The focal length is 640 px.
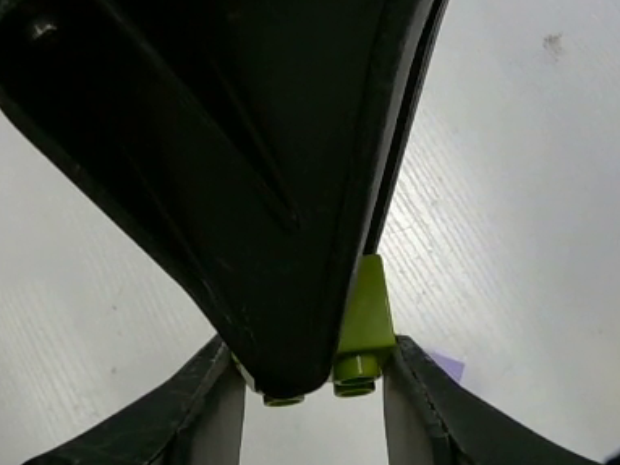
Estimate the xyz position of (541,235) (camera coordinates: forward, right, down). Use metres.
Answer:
(0.368, 0.134, 0.002)

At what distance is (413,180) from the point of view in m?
0.381

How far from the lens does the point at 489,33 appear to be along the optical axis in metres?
0.411

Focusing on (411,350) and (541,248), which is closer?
(411,350)

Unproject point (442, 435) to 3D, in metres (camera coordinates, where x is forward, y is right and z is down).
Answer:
(0.084, 0.018, 0.027)

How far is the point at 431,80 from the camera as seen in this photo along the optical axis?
1.317 ft

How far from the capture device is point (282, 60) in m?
0.091

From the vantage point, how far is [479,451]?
77 millimetres

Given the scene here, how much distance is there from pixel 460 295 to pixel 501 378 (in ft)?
0.164

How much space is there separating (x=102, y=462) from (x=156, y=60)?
0.179 ft

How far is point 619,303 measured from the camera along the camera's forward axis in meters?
0.354

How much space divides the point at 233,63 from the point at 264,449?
0.914 feet

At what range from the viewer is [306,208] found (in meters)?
0.101

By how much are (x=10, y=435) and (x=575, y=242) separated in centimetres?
33.3

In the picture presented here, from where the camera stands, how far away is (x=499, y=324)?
0.352 metres

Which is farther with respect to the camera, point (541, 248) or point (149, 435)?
point (541, 248)

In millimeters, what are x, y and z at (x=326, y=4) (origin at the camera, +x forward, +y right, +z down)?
(87, 2, -31)

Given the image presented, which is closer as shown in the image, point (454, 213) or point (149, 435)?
point (149, 435)

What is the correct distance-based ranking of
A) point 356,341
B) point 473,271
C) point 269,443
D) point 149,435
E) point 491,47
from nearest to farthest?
point 149,435 → point 356,341 → point 269,443 → point 473,271 → point 491,47

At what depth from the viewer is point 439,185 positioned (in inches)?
14.93

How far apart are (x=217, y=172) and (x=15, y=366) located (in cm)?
30.4

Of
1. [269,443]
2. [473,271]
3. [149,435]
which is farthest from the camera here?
[473,271]
